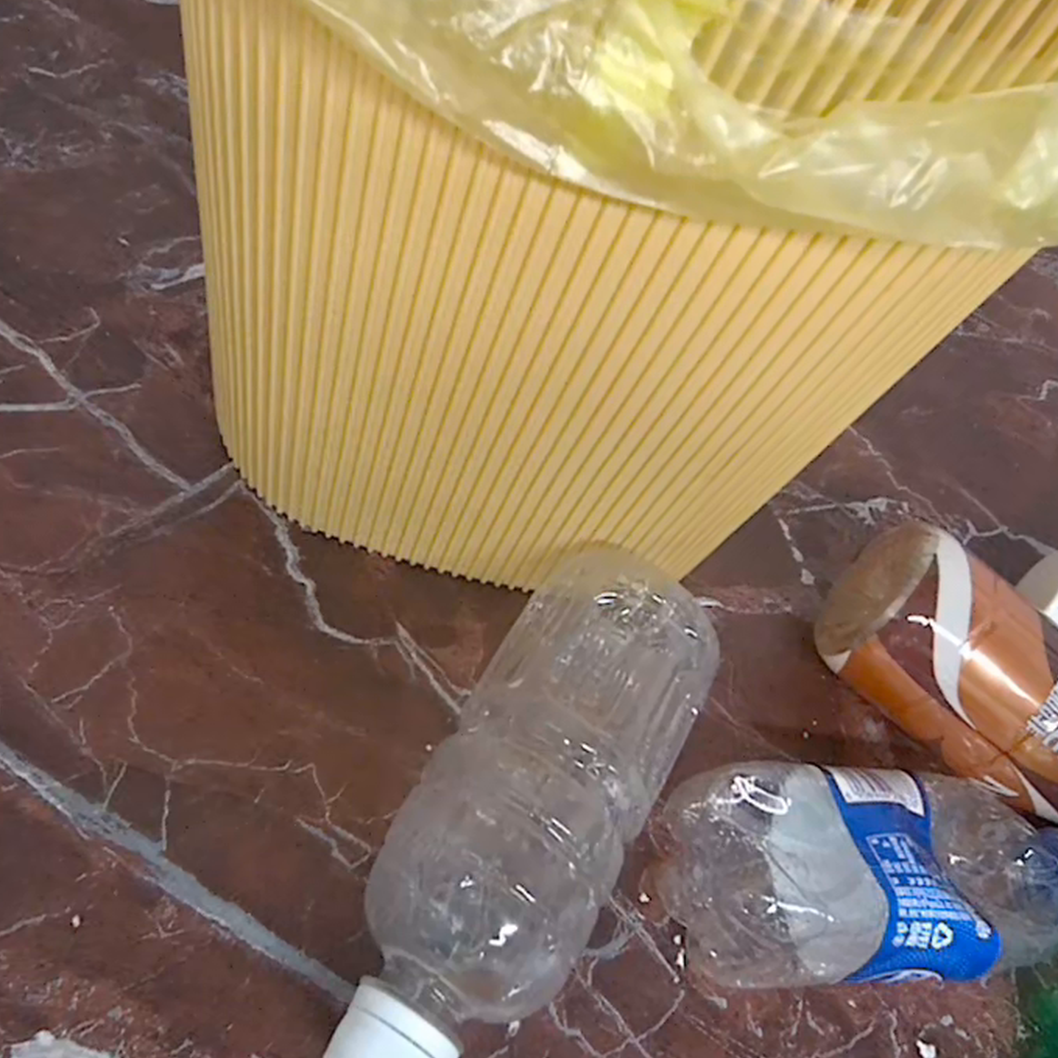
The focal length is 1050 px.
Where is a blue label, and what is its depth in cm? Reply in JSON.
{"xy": [945, 945], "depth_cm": 30.8}
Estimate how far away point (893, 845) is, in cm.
31.8
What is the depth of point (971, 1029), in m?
0.35
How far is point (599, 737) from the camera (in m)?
0.30
